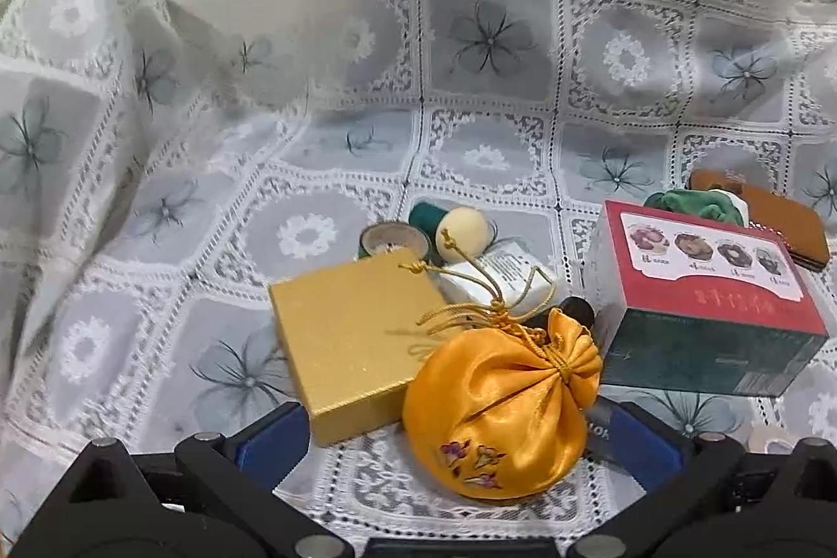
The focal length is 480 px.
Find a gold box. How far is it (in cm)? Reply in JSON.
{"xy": [353, 342], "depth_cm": 22.0}
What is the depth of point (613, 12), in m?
0.337
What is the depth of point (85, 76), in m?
0.235
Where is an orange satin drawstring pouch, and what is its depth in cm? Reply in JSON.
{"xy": [491, 417], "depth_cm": 17.8}
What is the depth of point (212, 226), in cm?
30.3
